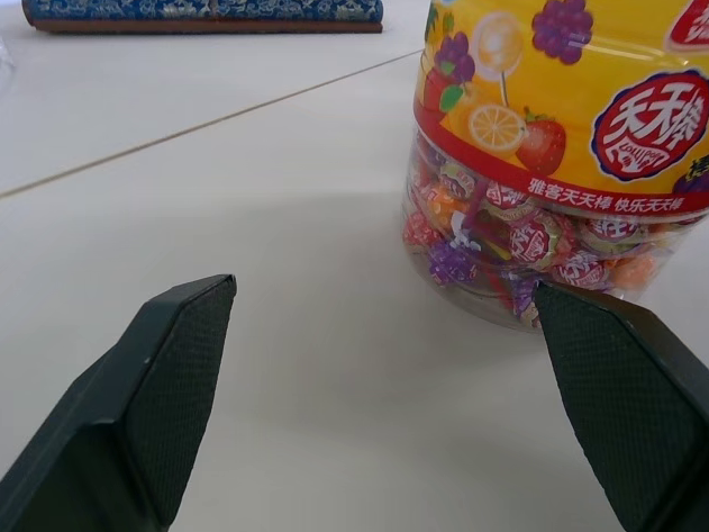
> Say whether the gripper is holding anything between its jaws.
No, the jaws are empty.
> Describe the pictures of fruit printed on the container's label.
The label shows purple grapes, a cut orange and red strawberries on a yellow background.
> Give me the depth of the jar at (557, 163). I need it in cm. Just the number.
12.0
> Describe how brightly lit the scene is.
Fairly bright, with soft shadows.
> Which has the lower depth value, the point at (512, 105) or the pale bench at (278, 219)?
point at (512, 105)
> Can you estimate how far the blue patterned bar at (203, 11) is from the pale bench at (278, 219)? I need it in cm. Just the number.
25.3
